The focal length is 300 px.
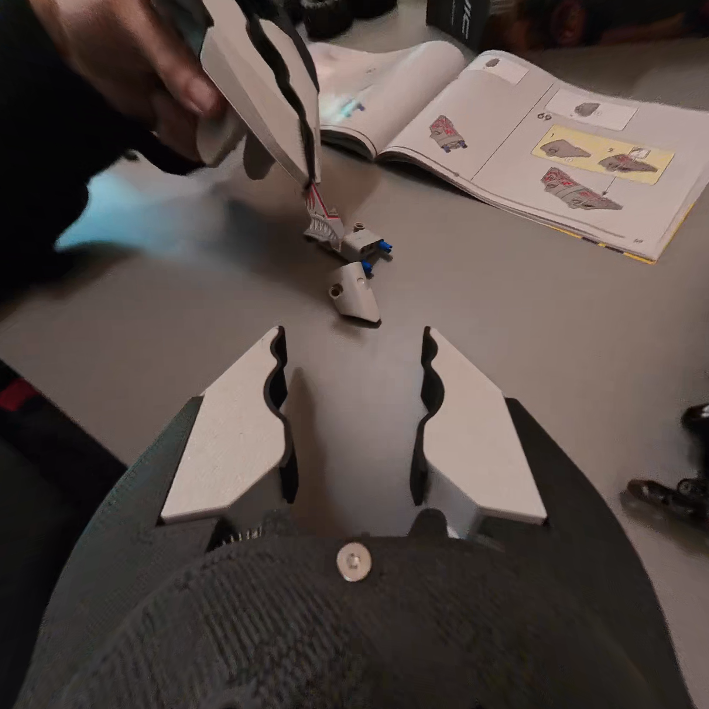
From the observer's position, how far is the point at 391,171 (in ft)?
0.745

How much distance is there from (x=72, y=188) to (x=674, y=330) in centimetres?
38.6

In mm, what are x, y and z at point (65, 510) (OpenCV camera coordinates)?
(-150, 81, 155)

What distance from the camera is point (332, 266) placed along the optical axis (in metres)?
0.200

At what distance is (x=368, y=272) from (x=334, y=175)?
0.341 feet

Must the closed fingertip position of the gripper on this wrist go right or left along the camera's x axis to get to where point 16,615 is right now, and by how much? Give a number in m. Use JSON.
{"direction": "left", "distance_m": 0.131}

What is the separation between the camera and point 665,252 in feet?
0.527

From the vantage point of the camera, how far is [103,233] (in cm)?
26.2

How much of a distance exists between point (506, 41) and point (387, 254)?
0.792ft

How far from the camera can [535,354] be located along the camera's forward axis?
0.498 feet

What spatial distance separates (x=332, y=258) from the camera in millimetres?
203

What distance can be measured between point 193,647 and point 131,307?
0.240 metres

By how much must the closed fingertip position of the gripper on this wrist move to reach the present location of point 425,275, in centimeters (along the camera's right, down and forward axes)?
(4.4, -3.4, 3.1)

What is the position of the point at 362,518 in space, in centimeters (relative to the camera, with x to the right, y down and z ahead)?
(0.4, 7.5, 13.6)

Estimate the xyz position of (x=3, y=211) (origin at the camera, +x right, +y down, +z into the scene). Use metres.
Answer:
(-0.236, -0.096, 0.200)

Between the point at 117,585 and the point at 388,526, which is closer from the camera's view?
the point at 117,585

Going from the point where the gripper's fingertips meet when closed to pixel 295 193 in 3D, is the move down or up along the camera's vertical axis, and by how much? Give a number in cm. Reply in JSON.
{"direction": "up", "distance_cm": 11.4}

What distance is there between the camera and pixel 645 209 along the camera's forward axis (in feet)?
0.568

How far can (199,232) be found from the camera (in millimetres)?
240

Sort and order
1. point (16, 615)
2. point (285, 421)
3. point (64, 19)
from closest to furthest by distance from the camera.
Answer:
point (285, 421) < point (16, 615) < point (64, 19)

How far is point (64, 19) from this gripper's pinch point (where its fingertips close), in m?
0.218

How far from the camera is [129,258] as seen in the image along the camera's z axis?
0.242 m

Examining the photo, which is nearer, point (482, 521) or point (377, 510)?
point (482, 521)

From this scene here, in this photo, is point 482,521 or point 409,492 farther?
point 409,492

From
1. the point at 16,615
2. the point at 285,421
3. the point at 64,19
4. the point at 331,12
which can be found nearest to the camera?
the point at 285,421

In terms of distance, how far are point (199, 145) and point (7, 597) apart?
0.222 metres

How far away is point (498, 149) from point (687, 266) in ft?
0.437
